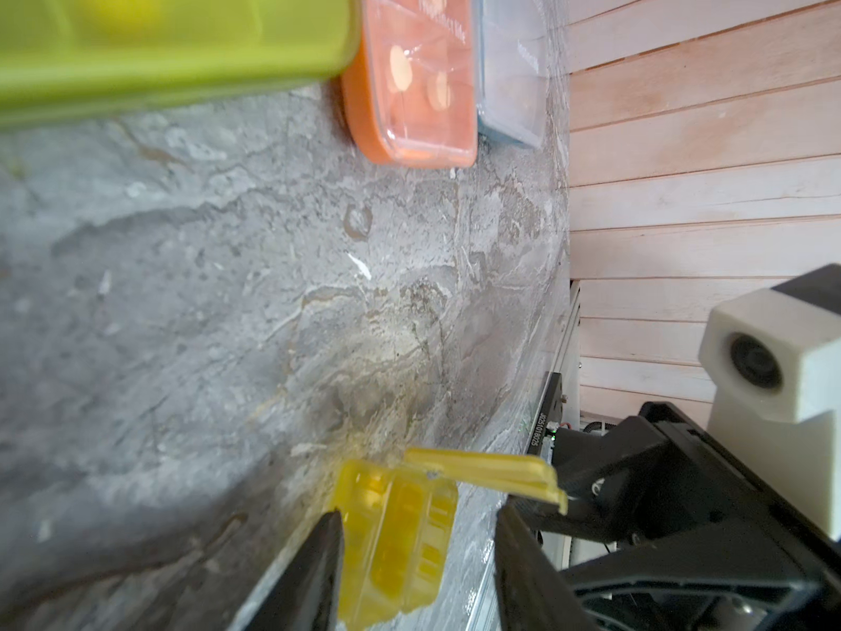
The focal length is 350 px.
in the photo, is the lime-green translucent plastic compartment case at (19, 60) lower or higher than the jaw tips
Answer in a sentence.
The lime-green translucent plastic compartment case at (19, 60) is higher in the photo.
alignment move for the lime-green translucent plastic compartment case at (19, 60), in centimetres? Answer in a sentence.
The lateral and vertical move bringing the gripper in line with the lime-green translucent plastic compartment case is 4.1 cm to the left and 9.4 cm up.
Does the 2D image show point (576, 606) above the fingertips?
No.
